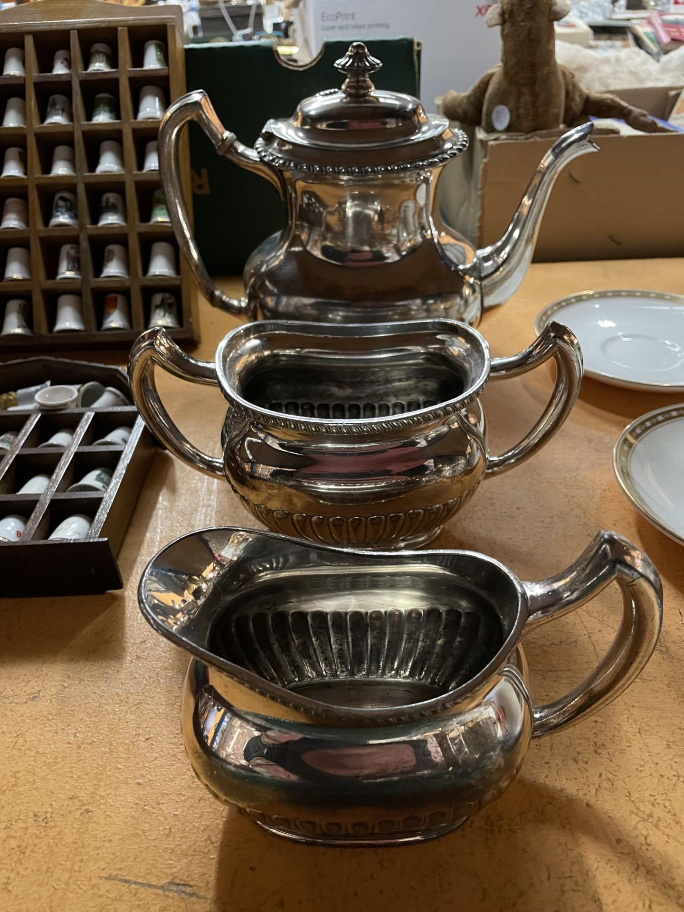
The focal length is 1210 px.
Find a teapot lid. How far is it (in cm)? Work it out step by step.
Position in the image: (359, 128)
Opposite edges: (262, 130), (461, 130)
Apparent size = 461 - 262 = 199 px
Physical size: about 12.0 cm
Distance = focal length * physical size / apparent size = 1210 * 12.0 / 199 = 73.0 cm
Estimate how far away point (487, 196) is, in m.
0.979
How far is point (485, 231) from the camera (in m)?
0.999
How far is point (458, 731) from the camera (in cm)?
52.3
